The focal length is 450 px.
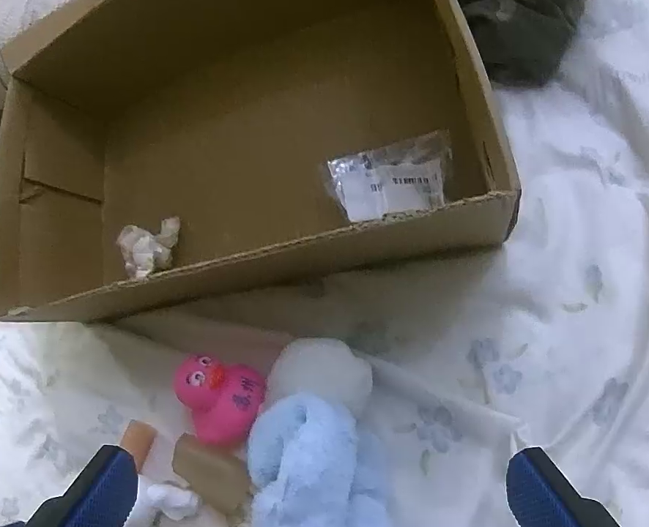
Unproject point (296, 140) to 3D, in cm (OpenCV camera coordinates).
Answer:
(-1.7, -7.6, 27.3)

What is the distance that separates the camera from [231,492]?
0.20 m

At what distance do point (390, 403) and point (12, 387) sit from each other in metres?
0.33

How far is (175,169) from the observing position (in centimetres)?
30.5

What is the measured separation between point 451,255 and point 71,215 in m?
0.26

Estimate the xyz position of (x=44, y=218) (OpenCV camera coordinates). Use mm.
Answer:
(-195, -38, 272)

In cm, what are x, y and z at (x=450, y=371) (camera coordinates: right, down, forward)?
(6.0, 5.0, 20.3)

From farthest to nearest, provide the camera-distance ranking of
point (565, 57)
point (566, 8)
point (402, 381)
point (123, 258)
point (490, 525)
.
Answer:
1. point (123, 258)
2. point (565, 57)
3. point (566, 8)
4. point (402, 381)
5. point (490, 525)

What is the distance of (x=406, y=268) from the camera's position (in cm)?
23.0

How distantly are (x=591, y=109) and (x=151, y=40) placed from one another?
0.944 feet

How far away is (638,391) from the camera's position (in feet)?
0.53

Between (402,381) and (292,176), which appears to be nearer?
(402,381)

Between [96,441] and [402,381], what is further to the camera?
[96,441]

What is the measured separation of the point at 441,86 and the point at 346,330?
0.15 m

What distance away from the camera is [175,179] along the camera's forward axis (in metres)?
0.30

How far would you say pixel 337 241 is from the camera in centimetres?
15.8

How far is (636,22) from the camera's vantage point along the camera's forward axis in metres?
0.24

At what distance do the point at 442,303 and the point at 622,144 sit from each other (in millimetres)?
149

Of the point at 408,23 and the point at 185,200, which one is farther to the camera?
the point at 185,200

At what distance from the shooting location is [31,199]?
0.26 metres

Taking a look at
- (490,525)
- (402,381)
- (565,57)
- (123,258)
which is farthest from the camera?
(123,258)

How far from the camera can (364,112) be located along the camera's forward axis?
0.26m

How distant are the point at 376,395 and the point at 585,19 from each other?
300 millimetres
